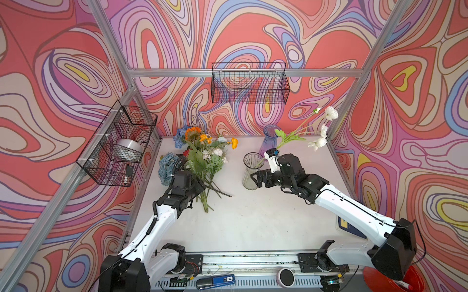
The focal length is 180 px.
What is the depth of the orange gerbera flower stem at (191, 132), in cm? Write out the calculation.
Opposite edges: (185, 139), (197, 126)
Physical span ~ 10.2 cm
Span in pixels = sqrt((197 - 185)**2 + (139 - 126)**2) = 18 px
Depth = focal length * physical span / span in pixels = 180 * 10.2 / 18 = 102.0 cm
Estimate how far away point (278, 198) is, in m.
0.94
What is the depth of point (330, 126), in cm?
124.7
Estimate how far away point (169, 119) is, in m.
1.16
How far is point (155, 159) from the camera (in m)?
1.11
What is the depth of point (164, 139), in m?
1.25
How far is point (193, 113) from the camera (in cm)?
113.7
